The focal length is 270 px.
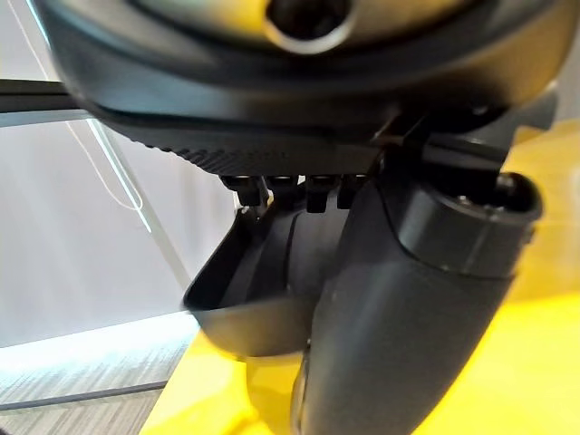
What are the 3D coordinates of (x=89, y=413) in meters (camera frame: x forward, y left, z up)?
(0.912, 0.716, -0.619)

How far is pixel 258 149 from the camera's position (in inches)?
2.59

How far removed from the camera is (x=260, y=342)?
0.108m

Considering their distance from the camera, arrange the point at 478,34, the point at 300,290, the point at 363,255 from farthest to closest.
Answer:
the point at 300,290 > the point at 363,255 > the point at 478,34

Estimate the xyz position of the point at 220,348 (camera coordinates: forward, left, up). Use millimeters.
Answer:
(113, 34, -49)

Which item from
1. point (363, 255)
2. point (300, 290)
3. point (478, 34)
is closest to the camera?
point (478, 34)

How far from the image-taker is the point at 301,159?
0.073 meters

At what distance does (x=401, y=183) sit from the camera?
0.054 m

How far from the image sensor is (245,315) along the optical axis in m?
0.104

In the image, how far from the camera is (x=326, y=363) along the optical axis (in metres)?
0.078

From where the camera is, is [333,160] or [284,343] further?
[284,343]

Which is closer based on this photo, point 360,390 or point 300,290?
point 360,390

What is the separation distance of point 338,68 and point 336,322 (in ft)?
0.191

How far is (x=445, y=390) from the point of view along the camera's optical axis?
0.223 feet

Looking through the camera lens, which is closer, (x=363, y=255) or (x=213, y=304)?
(x=363, y=255)

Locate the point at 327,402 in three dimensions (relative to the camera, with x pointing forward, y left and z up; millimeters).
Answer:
(82, -7, -52)

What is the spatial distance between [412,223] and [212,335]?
0.304 feet

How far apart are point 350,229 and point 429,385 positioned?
42 mm

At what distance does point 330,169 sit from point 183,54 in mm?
44

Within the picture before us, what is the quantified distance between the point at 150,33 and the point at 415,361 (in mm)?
82

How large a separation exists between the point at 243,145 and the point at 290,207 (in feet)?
0.306

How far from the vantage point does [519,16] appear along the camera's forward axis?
4.0 centimetres

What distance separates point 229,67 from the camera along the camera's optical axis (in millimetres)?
47
